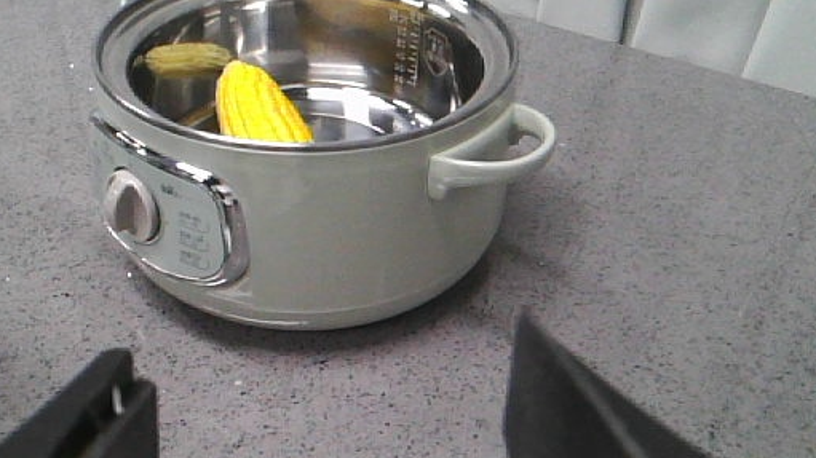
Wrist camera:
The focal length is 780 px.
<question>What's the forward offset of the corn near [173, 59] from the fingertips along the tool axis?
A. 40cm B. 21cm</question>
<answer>A</answer>
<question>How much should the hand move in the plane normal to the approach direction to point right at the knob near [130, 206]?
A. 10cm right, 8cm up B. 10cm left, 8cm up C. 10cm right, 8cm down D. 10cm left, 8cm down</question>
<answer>D</answer>
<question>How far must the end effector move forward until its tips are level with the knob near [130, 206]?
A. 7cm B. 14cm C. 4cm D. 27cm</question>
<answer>D</answer>
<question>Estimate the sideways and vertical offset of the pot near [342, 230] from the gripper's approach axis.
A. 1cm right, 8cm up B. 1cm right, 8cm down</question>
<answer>B</answer>
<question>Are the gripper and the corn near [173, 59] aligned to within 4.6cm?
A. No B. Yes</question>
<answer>A</answer>
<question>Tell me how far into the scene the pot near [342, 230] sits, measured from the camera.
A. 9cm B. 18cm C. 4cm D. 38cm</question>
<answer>D</answer>
